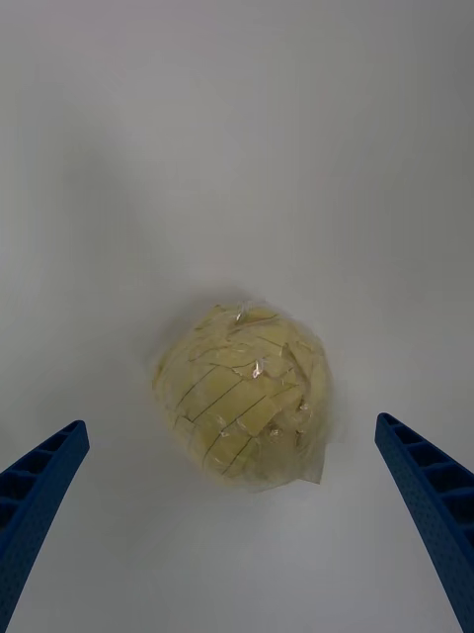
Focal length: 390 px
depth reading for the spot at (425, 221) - 19 cm
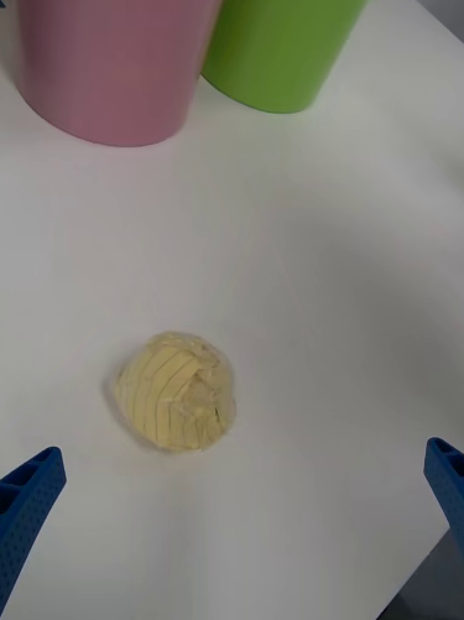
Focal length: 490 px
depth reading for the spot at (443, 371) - 39 cm
